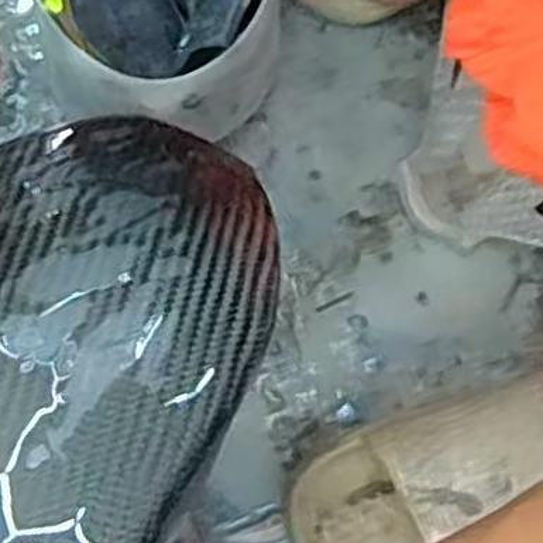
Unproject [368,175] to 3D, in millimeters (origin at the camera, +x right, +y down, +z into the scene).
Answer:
(61, -61, 609)

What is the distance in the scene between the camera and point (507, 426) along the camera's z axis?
0.499 meters

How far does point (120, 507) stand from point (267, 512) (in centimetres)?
26.4

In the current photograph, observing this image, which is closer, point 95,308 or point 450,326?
point 95,308

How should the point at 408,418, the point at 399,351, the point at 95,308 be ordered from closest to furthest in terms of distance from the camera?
1. the point at 95,308
2. the point at 408,418
3. the point at 399,351

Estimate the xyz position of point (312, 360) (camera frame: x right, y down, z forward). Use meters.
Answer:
(0.024, 0.053, 0.574)

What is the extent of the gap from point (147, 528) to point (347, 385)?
289 mm

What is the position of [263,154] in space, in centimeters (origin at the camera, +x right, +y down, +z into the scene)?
(-0.6, -7.5, 60.5)

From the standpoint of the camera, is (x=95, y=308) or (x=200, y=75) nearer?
(x=95, y=308)

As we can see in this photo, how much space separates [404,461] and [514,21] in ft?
0.736

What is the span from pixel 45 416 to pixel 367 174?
0.356m

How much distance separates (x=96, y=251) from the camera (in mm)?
319

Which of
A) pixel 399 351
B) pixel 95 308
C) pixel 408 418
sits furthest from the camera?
pixel 399 351

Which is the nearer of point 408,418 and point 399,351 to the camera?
point 408,418

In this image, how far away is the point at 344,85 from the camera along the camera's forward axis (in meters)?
0.622

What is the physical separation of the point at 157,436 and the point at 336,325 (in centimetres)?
29.0

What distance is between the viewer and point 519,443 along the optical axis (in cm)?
49.3

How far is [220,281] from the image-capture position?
0.328m

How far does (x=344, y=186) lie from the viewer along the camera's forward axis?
0.606 metres

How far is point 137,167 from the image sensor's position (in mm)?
340

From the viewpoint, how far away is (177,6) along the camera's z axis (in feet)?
1.659

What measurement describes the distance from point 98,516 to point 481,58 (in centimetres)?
27.9

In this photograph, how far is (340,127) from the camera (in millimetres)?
615
